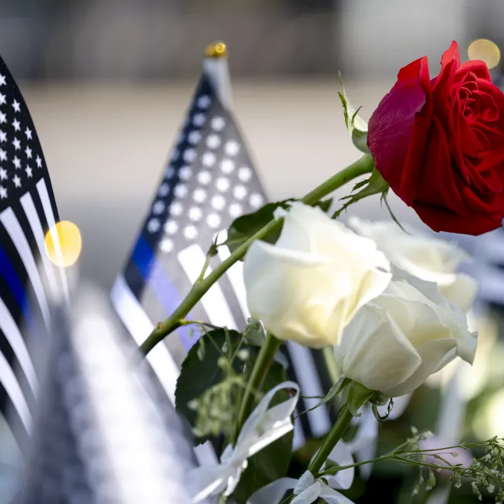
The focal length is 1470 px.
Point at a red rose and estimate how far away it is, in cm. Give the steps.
Location: (447, 144)
Edge pixels: (424, 58), (471, 233)
Size in pixels = √((471 - 424)² + (233 - 58)²) = 181 px
Actual size ≈ 6.7 cm
Distance from the camera = focal length · actual size / size in pixels = 1470 · 6.7 / 181 = 54.4 cm
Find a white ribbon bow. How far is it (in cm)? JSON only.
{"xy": [312, 493], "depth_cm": 53.2}
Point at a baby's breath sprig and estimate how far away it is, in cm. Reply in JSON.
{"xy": [457, 468], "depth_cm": 55.9}
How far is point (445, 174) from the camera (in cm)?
53.2
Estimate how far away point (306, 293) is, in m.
0.535
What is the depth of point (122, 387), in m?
0.529
